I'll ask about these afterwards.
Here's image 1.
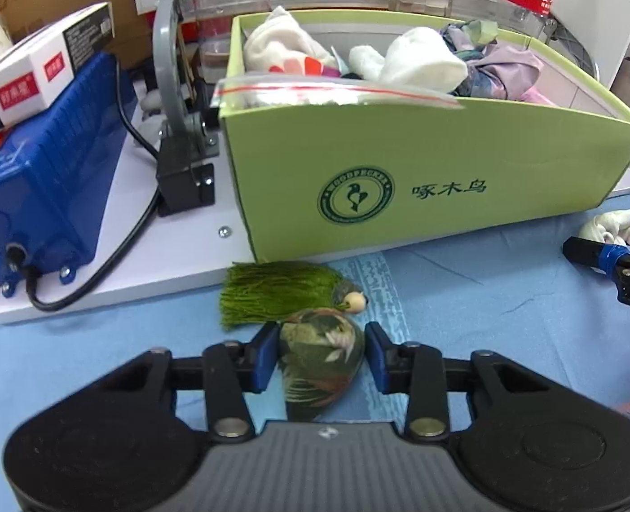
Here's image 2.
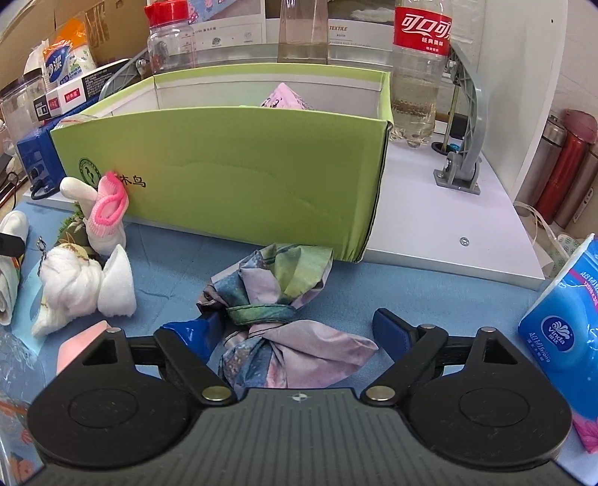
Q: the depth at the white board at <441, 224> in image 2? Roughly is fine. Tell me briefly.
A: Approximately 8 in.
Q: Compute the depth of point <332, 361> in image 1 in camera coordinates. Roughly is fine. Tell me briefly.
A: The depth is 5 in.
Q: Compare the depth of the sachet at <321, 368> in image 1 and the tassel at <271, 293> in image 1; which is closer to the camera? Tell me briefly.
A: That would be the sachet.
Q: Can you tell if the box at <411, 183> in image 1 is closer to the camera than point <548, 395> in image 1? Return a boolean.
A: false
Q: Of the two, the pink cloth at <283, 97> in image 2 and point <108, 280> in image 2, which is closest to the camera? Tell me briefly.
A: Point <108, 280> in image 2 is nearer.
